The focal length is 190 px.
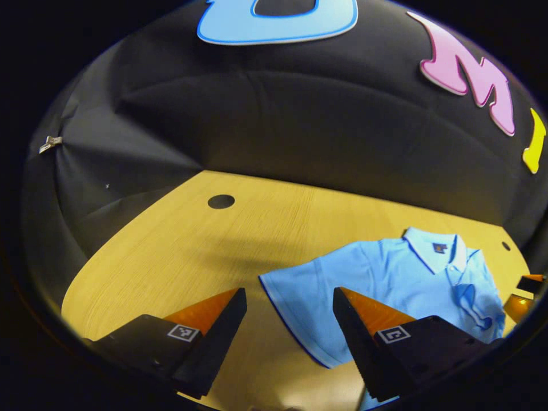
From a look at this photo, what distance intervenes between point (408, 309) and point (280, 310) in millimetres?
163

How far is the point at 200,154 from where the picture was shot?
40.3cm

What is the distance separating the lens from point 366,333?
66 millimetres

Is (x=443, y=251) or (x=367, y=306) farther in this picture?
(x=443, y=251)

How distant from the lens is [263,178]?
1.355ft

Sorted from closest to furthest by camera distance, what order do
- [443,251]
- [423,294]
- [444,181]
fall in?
[423,294], [443,251], [444,181]

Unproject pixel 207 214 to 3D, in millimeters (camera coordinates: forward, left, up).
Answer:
(291, 111, -16)

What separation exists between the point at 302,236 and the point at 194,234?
16.2 centimetres

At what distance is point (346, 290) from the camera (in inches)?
5.00

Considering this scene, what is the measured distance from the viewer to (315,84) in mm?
229

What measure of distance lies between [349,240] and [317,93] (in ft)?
0.92

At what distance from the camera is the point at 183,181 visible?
438 millimetres

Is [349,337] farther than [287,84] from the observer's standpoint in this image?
No

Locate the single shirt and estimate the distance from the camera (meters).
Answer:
(401,274), 0.200 meters

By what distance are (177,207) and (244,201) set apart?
0.419ft

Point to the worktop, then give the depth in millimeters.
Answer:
(184,252), 220 millimeters

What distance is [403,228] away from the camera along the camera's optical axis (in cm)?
29.3

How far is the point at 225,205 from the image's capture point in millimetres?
315

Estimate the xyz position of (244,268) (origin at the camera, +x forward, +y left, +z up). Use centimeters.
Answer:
(21.4, 3.8, -8.8)
